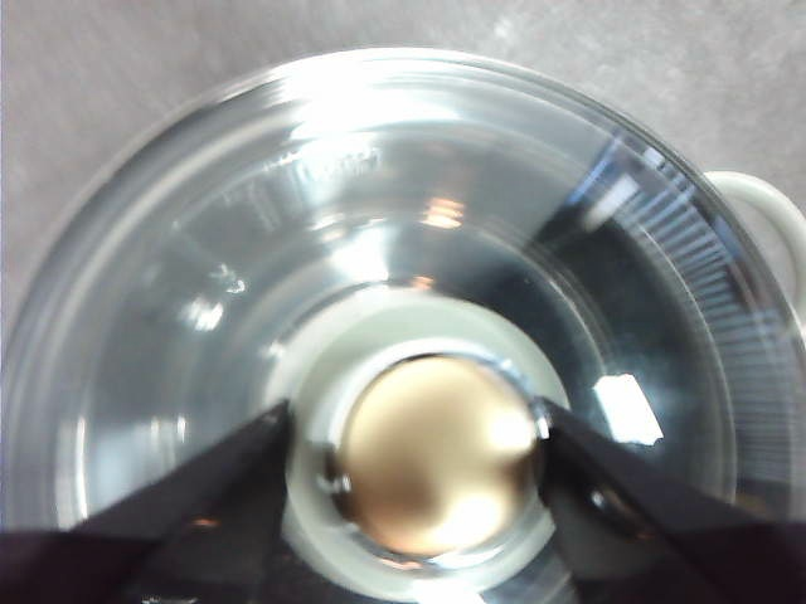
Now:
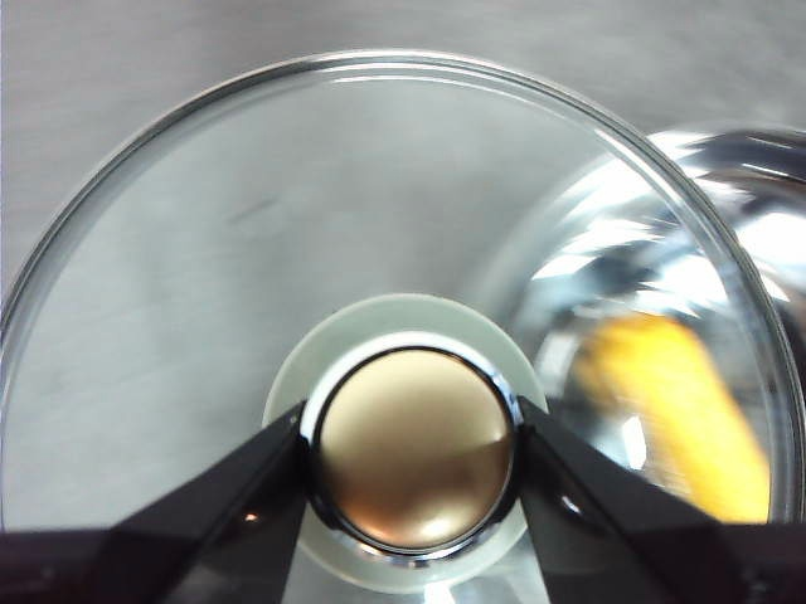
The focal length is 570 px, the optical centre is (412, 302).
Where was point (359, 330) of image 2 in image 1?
moved
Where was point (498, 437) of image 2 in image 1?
moved
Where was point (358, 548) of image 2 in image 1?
moved
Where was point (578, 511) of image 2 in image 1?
on the gripper
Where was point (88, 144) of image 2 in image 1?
out of view
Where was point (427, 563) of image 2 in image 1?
moved
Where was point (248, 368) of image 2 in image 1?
out of view
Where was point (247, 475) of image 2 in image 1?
on the gripper
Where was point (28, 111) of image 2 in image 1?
out of view
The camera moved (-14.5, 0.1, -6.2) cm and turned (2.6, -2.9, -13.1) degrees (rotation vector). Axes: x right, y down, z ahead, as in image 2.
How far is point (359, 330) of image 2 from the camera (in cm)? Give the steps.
Same point in image 1: it moved, so can't triangulate
Depth ≈ 12.3 cm
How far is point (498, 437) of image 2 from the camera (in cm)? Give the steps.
Same point in image 1: it moved, so can't triangulate
Depth ≈ 10.8 cm
